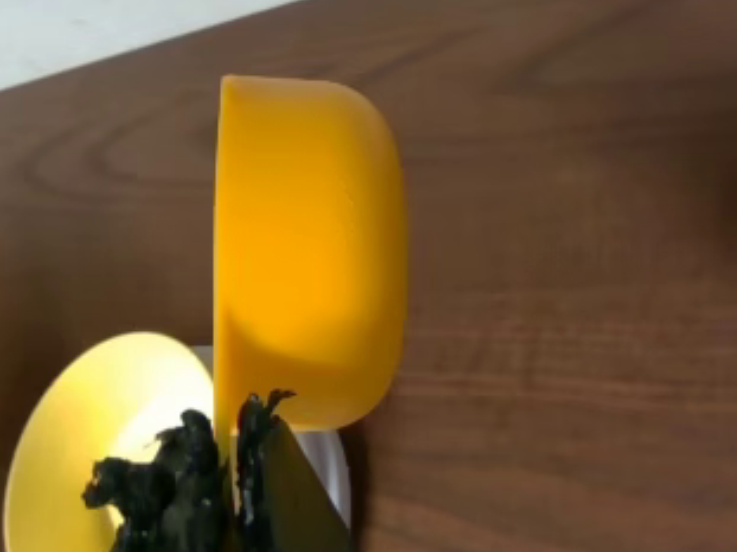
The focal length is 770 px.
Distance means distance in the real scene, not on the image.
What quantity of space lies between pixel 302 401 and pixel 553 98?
31.8cm

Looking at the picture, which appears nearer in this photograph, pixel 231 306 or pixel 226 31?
pixel 231 306

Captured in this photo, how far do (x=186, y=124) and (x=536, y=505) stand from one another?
338 millimetres

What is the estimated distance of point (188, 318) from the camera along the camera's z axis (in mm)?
440

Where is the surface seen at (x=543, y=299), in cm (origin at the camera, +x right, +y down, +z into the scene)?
(7.2, 0.9, 35.3)

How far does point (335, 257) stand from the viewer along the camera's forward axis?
113mm

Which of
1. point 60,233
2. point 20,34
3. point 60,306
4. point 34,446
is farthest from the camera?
point 20,34

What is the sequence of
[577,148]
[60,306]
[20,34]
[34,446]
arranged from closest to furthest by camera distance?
1. [34,446]
2. [577,148]
3. [60,306]
4. [20,34]

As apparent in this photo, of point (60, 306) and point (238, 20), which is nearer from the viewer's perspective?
point (60, 306)

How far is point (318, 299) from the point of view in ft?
0.365

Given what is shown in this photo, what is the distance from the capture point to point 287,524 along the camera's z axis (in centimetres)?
7.2

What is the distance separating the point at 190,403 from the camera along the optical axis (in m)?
0.353

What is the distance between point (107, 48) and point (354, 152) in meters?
0.545

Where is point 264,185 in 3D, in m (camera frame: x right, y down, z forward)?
(-0.015, -0.013, 0.112)

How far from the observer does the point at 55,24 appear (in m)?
0.571

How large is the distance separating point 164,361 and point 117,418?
0.168 ft

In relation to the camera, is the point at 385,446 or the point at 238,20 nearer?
the point at 385,446

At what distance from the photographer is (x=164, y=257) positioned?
47.2 centimetres

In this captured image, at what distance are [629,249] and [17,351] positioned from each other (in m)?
0.382

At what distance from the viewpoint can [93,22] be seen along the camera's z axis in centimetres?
56.3

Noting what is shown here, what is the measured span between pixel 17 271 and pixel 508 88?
36.9 centimetres

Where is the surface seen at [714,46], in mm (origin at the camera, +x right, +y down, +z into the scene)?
(151, -103, 371)

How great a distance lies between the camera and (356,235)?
0.115 meters
